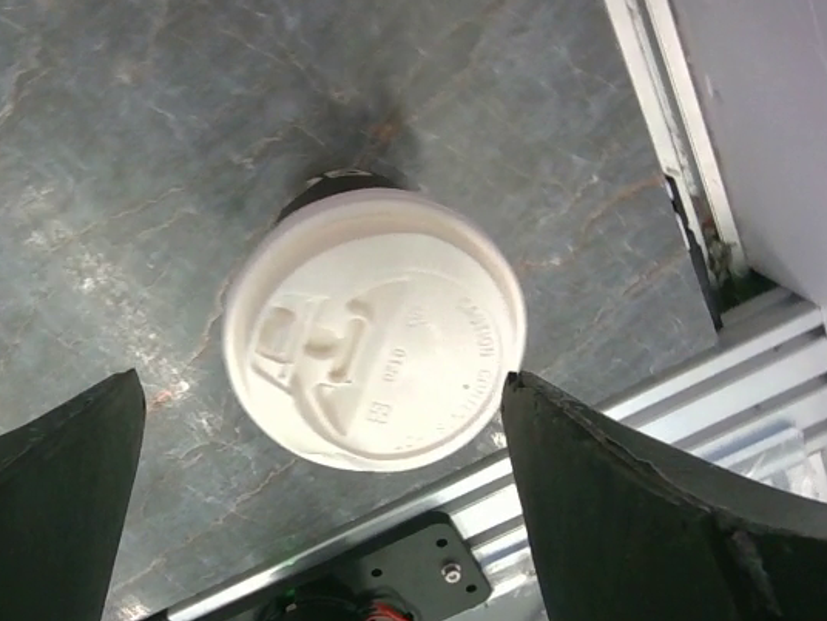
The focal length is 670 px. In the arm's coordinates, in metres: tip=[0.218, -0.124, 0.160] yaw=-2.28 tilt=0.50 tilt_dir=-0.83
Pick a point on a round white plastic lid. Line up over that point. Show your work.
Round white plastic lid: at (374, 317)
Where the gripper would land: (314, 319)
Offset right in the image ≈ 0.016 m
Offset up in the image ≈ 0.001 m
Image right, in the arm's axes = (cos(yaw), sin(yaw)) = (cos(-2.28), sin(-2.28)) = (-0.651, -0.759)
Image up, in the arm's axes = (-sin(yaw), cos(yaw)) = (0.759, -0.651)
Move = offset right × image right + offset up × image up = 0.016 × (-0.651, -0.759) + 0.001 × (0.759, -0.651) = (-0.010, -0.013) m
Goal = tip + move = (0.218, -0.124) + (-0.010, -0.013) = (0.208, -0.137) m
Distance to move = √((-0.010)² + (-0.013)²) = 0.016 m
Already lined up (within 0.02 m)? 0.016 < 0.02, so yes
